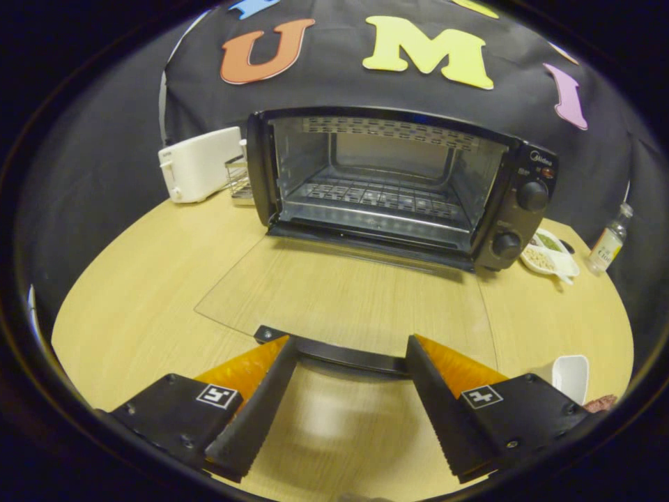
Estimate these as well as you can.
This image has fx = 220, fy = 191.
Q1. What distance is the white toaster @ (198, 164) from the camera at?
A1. 378 mm

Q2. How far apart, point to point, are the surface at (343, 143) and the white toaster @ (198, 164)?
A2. 313 mm

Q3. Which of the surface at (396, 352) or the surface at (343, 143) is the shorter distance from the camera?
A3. The surface at (396, 352)

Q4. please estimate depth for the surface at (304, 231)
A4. 285 mm

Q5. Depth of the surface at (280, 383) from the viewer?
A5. 104 mm

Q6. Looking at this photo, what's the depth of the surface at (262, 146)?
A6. 225 mm

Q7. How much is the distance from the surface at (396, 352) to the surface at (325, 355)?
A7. 68 mm

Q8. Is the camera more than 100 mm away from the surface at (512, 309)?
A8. Yes

